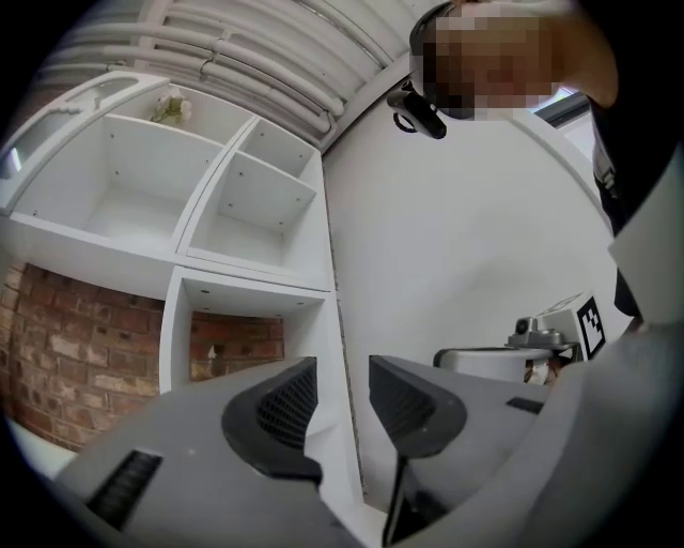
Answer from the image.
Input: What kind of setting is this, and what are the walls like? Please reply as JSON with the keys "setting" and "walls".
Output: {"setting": "indoor room", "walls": "plain white, with some exposed brick"}
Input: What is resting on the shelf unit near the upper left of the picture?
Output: A small bunch of pale flowers
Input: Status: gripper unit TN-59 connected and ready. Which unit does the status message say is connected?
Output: The connected unit is TN-59.
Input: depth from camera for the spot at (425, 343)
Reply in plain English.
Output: The scene depth at the spot at (425, 343) is 493mm.
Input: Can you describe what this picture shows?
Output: A wide, tilted view past two grey and black gripper fingers shows a white shelving unit, a patch of brick wall, a white wall, and a person with a blurred face at the upper right.
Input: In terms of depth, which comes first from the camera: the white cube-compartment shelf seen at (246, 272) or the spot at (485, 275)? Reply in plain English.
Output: Between the white cube-compartment shelf seen at (246, 272) and the spot at (485, 275), the one that comes first in depth is the white cube-compartment shelf seen at (246, 272).
